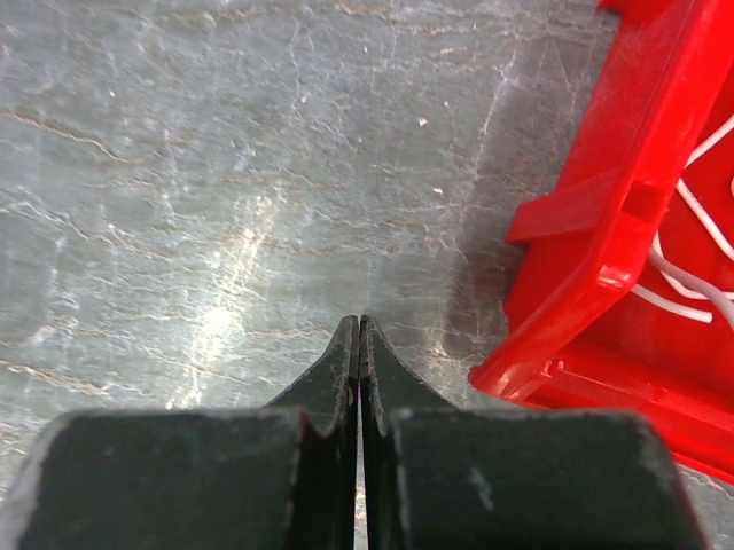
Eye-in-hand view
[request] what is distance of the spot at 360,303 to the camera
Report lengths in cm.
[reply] 17
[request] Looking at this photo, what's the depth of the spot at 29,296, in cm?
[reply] 17
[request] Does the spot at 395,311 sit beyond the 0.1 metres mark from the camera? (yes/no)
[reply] yes
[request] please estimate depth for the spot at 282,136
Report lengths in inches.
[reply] 7
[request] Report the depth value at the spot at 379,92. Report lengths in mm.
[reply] 164
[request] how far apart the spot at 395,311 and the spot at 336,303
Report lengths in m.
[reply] 0.02
